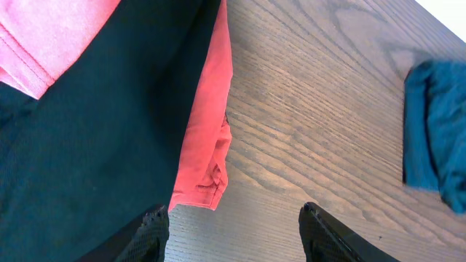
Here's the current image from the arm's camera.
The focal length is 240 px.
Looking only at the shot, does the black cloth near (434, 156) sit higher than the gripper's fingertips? yes
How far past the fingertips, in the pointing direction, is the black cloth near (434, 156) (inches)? 9.7
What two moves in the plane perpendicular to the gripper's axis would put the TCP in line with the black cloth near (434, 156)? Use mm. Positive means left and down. (-315, 125)
